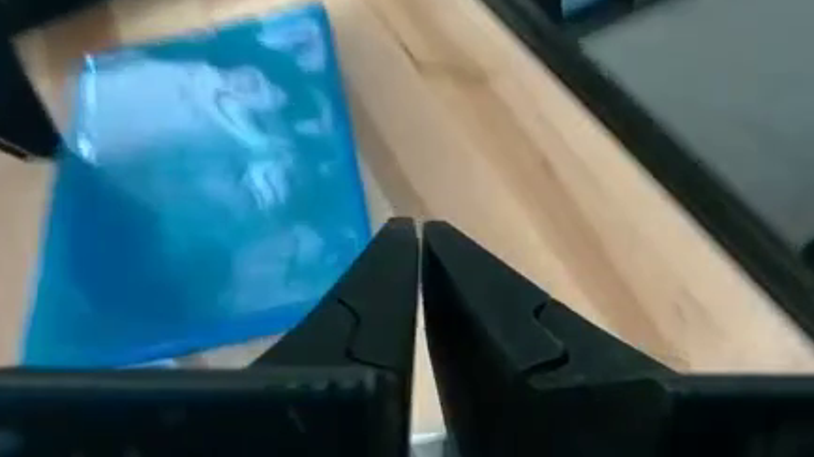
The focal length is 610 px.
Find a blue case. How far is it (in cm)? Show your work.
Location: (207, 233)
Edges: (47, 221), (355, 156)
Span in the image = sqrt((355 - 47)^2 + (221 - 156)^2) = 315 px
Actual span: about 13.6 cm
Distance from the camera = focal length * actual span / span in the image = 610 * 13.6 / 315 = 26.3 cm
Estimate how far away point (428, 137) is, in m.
0.27
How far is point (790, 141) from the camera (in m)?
1.15
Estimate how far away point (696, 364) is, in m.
0.19
